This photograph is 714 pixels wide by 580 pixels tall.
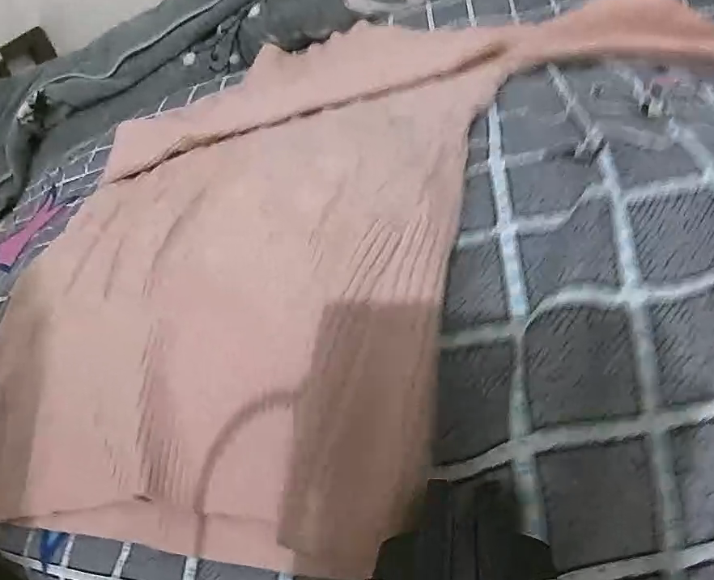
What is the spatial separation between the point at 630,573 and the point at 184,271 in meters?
0.207

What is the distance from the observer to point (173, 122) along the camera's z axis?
450 mm

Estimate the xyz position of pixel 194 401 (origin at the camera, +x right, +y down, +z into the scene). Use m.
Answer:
(-0.061, 0.038, 0.174)

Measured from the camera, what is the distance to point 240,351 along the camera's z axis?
0.174m

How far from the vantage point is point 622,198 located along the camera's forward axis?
0.150 metres

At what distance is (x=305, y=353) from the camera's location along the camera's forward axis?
159 millimetres

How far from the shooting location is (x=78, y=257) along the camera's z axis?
295 mm

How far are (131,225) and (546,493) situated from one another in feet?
0.885

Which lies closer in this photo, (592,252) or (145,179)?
(592,252)

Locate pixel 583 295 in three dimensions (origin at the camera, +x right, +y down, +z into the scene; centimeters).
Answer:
(6.6, 0.0, 13.6)

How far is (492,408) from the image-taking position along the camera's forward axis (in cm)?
13.1

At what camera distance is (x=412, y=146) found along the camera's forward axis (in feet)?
0.752

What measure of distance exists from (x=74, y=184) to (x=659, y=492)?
0.634m

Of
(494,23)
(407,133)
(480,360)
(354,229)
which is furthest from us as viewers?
(494,23)

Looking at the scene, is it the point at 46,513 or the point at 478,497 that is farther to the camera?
the point at 46,513

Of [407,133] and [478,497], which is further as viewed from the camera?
[407,133]

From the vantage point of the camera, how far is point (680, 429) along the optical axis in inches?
4.14

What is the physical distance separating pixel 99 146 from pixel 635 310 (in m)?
0.639

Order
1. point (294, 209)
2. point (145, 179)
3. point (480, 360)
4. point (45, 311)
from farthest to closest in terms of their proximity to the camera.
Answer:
point (145, 179) > point (45, 311) > point (294, 209) > point (480, 360)

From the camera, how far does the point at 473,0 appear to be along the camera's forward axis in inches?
17.66

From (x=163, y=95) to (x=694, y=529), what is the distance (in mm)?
707

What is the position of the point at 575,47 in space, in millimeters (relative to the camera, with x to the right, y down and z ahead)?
(134, -169, 285)

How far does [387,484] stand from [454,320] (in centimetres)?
5.4
